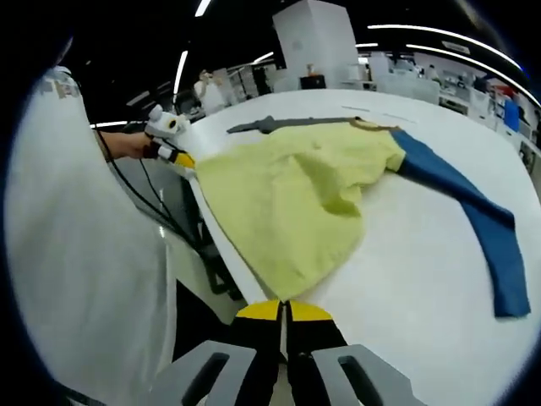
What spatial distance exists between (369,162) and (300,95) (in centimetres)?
107.6

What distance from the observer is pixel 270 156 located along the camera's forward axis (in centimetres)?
31.1

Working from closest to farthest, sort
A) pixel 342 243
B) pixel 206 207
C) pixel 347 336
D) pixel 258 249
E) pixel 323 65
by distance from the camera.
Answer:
pixel 347 336, pixel 342 243, pixel 258 249, pixel 206 207, pixel 323 65

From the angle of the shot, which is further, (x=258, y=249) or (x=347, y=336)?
(x=258, y=249)

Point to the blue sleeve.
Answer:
(473, 224)

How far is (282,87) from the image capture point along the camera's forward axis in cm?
160.5

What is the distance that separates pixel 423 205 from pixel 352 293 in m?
0.137

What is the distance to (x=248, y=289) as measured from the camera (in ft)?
0.475

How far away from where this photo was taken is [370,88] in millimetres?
2060

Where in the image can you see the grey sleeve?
(286, 123)

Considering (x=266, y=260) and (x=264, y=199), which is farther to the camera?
(x=264, y=199)

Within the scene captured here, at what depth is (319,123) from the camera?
408mm

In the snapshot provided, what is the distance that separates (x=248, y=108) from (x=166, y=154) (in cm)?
87.3

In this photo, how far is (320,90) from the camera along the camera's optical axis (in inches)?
42.76

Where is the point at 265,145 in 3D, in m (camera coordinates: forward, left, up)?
(0.349, 0.027, 0.146)

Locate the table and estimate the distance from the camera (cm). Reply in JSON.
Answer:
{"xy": [406, 279], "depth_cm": 11.2}

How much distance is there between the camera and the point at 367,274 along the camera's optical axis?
0.127 metres

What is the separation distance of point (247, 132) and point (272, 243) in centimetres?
47.1

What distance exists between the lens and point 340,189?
0.175 m

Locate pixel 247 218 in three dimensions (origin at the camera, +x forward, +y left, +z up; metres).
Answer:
(0.211, 0.038, -0.002)
